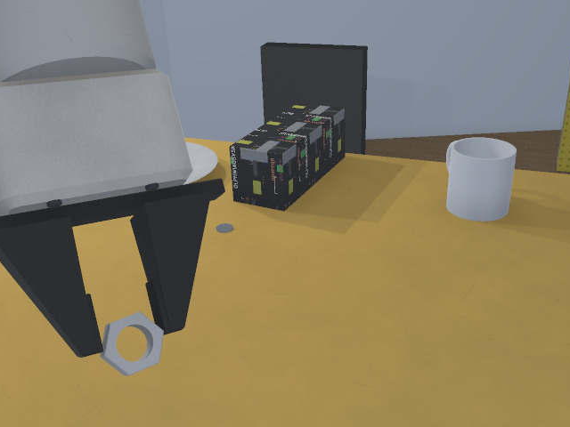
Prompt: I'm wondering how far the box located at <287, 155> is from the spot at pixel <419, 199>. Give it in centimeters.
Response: About 18.0 centimeters.

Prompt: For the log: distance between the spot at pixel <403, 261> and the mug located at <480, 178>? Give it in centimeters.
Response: About 14.3 centimeters.

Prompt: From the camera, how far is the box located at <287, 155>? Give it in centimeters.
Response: About 78.4 centimeters.

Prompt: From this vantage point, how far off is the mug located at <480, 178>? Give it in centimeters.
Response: About 74.2 centimeters.

